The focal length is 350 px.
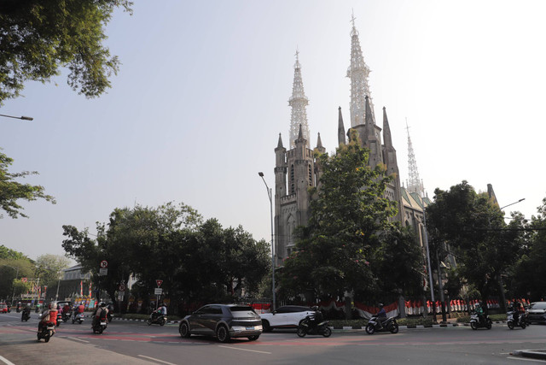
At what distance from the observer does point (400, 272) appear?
26.3m

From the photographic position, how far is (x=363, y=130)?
54719 mm

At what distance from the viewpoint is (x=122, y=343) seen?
12.2 metres

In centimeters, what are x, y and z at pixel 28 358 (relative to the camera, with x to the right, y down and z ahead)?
(-604, 434, 877)

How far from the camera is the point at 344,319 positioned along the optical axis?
2539 centimetres

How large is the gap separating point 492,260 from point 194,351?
28417mm

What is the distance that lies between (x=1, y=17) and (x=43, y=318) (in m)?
9.70

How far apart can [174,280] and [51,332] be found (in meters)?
20.8

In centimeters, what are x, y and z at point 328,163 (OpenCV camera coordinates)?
(440, -148, 2797)

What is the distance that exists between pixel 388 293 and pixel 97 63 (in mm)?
24007

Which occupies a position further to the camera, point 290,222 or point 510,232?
point 290,222

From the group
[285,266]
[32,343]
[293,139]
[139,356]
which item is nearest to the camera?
[139,356]

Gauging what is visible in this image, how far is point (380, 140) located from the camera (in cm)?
5256

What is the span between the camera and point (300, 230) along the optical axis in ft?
101

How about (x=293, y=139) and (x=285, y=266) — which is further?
(x=293, y=139)

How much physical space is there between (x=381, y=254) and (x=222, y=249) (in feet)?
46.7

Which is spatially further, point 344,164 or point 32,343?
point 344,164

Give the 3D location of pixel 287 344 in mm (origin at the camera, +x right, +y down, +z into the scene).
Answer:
(500, 5431, 11891)

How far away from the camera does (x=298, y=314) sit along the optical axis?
59.5 feet

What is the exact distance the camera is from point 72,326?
21047mm

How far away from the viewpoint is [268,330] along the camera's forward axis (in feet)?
61.3

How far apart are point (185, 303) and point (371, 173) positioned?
1981 centimetres

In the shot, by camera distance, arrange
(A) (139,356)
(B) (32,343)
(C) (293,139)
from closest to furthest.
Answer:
1. (A) (139,356)
2. (B) (32,343)
3. (C) (293,139)
